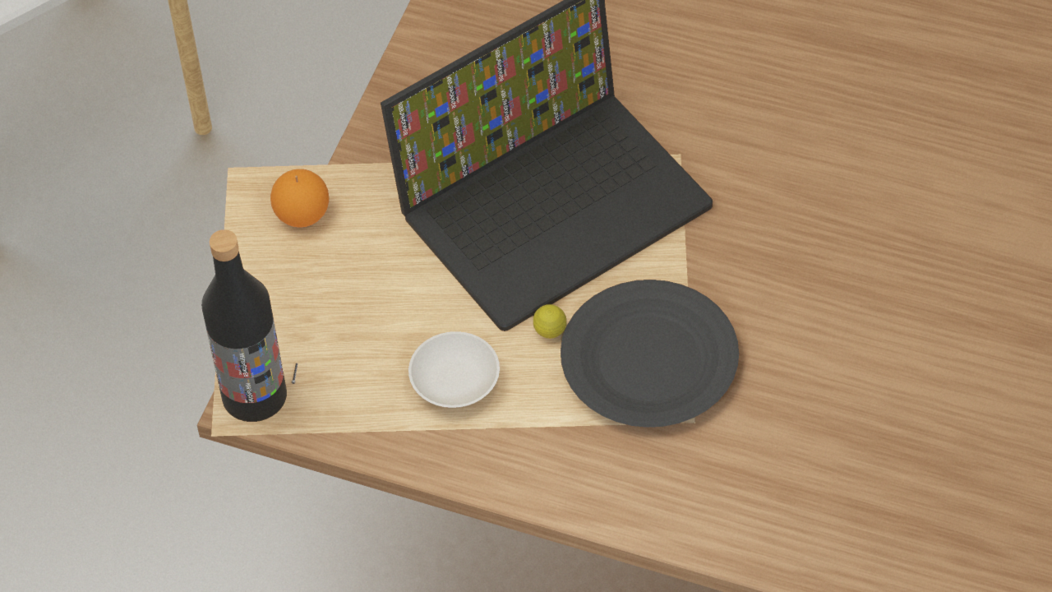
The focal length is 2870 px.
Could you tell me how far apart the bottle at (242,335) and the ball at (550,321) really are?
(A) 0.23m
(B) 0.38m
B
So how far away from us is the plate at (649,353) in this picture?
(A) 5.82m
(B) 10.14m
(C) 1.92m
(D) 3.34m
D
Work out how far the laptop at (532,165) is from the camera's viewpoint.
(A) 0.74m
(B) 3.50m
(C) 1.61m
B
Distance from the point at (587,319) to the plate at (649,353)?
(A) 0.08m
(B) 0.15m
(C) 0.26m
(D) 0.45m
A
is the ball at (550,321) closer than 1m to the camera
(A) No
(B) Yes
A
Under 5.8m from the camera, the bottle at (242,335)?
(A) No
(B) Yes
B
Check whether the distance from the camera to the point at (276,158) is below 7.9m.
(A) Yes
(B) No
A
